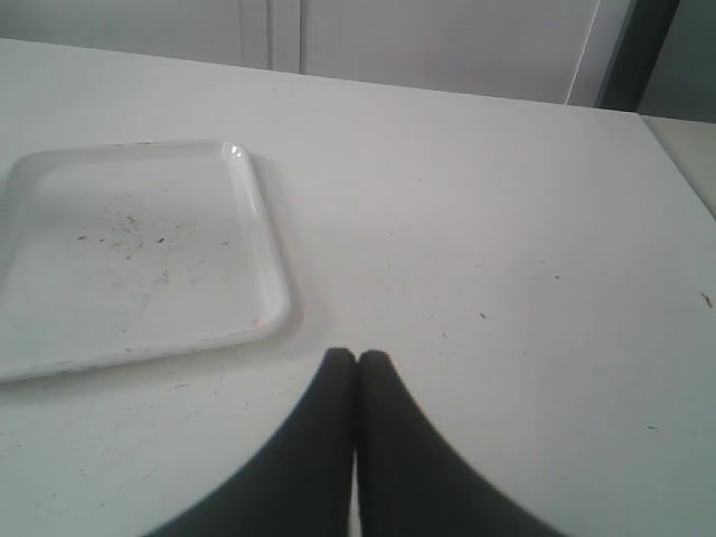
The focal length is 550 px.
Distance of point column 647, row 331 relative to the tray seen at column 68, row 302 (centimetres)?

37.4 cm

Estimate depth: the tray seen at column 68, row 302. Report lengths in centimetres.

34.9 cm

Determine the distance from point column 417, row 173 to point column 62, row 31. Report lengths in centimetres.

100.0 cm

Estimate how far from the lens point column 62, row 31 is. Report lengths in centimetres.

115.7 cm

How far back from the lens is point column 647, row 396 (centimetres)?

32.5 cm

